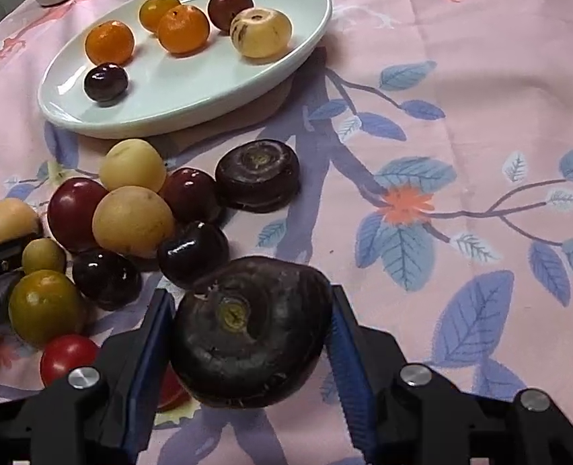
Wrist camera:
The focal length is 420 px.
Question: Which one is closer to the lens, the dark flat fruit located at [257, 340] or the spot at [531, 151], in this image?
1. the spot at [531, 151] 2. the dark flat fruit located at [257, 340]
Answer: 2. the dark flat fruit located at [257, 340]

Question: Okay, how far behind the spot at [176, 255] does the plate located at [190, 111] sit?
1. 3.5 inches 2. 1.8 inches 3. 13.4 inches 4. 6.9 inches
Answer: 2. 1.8 inches

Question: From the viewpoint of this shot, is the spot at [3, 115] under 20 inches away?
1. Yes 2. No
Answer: 1. Yes

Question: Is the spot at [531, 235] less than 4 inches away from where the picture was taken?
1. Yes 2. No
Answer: 2. No

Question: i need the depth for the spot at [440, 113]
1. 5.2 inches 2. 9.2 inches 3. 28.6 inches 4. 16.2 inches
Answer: 2. 9.2 inches

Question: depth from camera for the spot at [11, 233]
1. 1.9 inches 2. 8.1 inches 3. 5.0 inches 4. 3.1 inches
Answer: 2. 8.1 inches

